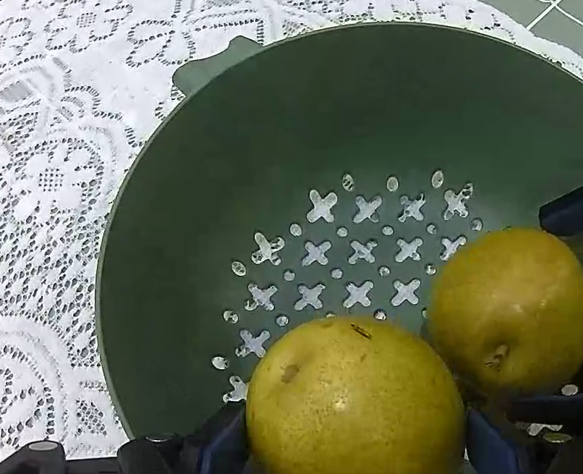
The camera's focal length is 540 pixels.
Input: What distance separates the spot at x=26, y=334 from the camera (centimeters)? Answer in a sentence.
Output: The spot at x=26, y=334 appears at a camera distance of 22.8 centimetres.
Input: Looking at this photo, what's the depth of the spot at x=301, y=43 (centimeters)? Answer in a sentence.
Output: The camera is separated from the spot at x=301, y=43 by 18.8 centimetres.
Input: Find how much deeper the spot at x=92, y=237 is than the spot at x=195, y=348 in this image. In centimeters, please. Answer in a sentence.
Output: The distance from the camera to the spot at x=92, y=237 exceeds that to the spot at x=195, y=348 by 5.8 centimetres.
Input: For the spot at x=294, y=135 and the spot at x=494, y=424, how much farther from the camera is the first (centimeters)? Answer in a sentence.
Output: With the spot at x=494, y=424 set to zero depth, the spot at x=294, y=135 sits at 9.2 centimetres.
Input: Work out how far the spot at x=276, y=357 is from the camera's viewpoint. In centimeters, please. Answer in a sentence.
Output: The distance from the camera to the spot at x=276, y=357 is 13.9 centimetres.
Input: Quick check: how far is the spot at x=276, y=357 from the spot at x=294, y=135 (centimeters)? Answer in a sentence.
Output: The actual distance between the spot at x=276, y=357 and the spot at x=294, y=135 is close to 10.0 centimetres.
